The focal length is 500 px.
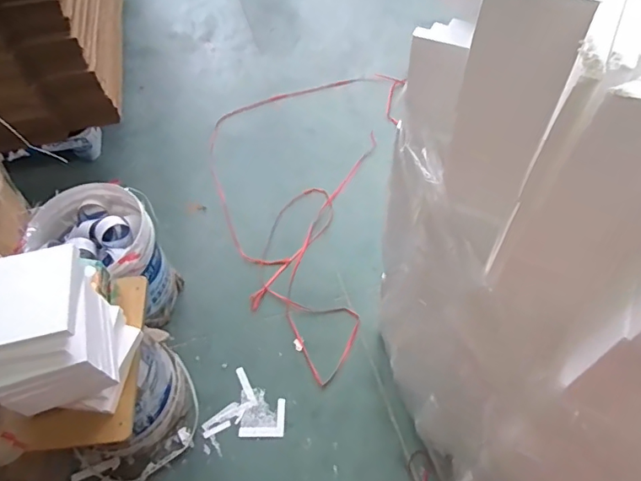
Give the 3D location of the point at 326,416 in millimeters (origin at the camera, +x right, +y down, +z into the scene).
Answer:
(16, 488, 1408)

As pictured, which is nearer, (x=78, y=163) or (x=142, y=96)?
(x=78, y=163)

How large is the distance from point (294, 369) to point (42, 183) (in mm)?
1218

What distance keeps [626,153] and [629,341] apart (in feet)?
0.523

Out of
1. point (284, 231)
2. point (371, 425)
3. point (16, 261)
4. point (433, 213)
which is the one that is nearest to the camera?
point (433, 213)

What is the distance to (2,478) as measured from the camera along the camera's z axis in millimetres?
1110

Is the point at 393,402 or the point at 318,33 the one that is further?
the point at 318,33

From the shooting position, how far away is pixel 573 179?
437 millimetres

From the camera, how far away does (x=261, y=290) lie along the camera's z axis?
161.0 centimetres

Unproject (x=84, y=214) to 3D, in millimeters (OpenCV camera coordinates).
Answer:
(-647, -73, 1359)

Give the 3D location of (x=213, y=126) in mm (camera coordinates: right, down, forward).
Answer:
(-450, -484, 2071)

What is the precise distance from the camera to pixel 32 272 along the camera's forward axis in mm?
828

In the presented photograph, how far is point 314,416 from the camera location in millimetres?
1412

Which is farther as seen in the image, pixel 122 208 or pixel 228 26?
pixel 228 26

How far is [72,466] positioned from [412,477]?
89.2 cm

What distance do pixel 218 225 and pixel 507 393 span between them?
1.315m

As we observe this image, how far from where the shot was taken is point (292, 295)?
1.599m

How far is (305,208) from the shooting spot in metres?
1.778

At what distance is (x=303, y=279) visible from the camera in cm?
162.6

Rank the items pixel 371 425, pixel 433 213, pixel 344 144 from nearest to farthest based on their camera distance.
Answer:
pixel 433 213 → pixel 371 425 → pixel 344 144

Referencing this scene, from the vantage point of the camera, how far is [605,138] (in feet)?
1.282

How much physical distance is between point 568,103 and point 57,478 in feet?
4.767

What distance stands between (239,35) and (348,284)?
141.6 cm
